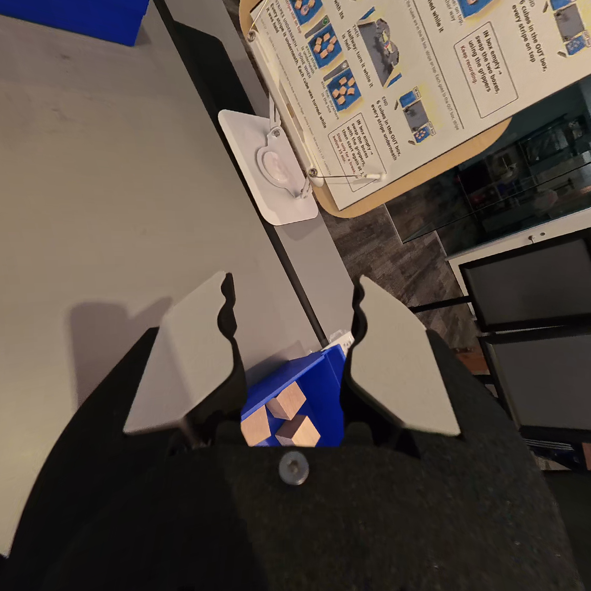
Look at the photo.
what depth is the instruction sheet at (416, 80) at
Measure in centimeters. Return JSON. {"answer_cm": 28.5}
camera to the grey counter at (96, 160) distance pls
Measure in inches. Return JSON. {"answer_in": 11.6}
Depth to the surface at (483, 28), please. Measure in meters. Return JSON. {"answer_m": 0.258}
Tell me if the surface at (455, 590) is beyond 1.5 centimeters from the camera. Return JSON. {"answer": true}
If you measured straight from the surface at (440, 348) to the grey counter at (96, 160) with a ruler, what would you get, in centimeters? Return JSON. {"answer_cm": 39.9}
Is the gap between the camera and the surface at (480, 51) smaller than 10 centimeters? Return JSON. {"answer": false}
